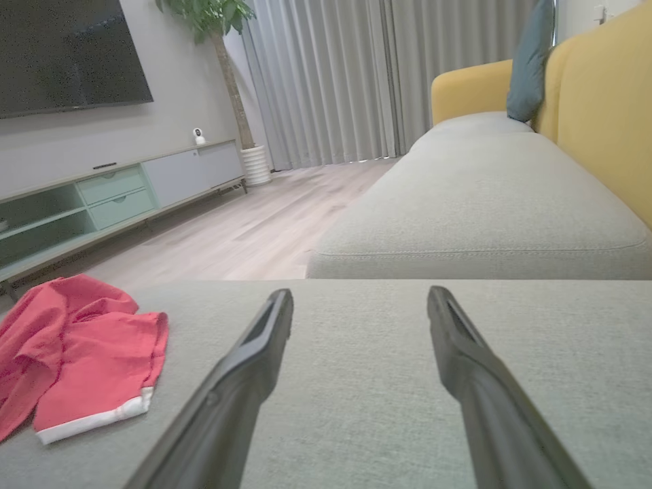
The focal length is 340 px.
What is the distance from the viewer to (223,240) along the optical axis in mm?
1987

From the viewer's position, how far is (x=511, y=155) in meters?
0.884

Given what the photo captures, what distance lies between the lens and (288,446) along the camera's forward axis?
187 mm

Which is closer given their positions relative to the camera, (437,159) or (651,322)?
(651,322)

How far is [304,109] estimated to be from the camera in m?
3.896

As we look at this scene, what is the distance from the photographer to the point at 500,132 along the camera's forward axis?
1.376m

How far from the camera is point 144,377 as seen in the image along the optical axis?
0.278 meters

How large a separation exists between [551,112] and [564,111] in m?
0.249

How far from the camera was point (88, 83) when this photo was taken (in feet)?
7.587

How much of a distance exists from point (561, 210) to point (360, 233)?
32.2 centimetres

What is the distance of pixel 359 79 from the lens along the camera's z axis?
3545 millimetres

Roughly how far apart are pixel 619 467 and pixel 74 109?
9.425 feet

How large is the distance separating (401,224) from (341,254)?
0.384 ft

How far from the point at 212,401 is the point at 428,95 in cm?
376.4

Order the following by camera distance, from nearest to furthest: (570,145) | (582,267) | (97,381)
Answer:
(97,381) → (582,267) → (570,145)

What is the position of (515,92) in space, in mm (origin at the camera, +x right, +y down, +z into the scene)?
(891, -718, 1548)

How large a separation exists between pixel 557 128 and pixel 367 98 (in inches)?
104.90

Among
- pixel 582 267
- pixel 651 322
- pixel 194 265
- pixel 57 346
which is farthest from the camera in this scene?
pixel 194 265

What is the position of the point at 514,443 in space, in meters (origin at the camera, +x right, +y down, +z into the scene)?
(0.034, 0.036, 0.055)

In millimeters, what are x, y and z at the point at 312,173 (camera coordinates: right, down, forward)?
(-134, -743, 3616)

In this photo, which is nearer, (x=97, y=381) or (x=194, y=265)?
(x=97, y=381)

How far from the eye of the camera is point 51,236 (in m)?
1.949

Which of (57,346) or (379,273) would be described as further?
(379,273)
